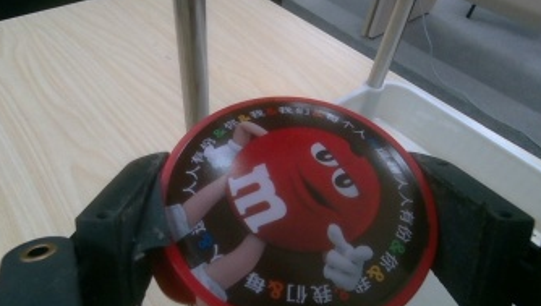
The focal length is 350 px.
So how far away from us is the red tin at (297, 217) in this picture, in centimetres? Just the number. 7.8
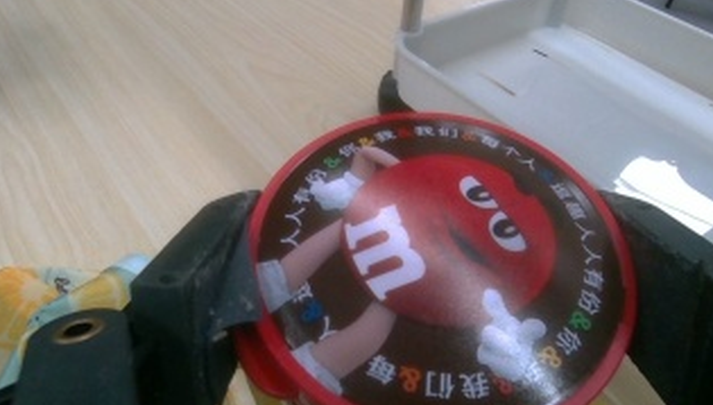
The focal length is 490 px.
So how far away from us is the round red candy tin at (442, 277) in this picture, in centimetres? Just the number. 7.8
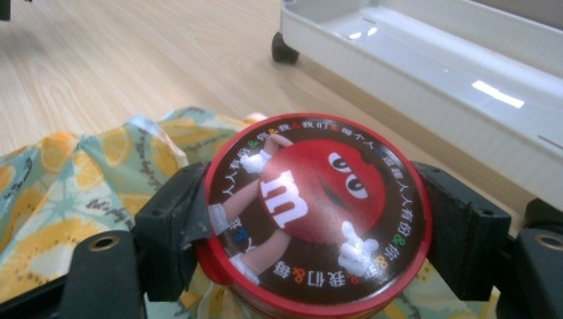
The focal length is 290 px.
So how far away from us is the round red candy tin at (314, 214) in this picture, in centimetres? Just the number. 7.7
